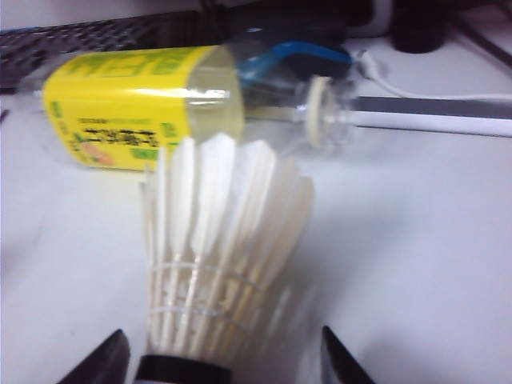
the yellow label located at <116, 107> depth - 17.0cm
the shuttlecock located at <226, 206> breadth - 4.2cm
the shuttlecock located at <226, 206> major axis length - 6.0cm
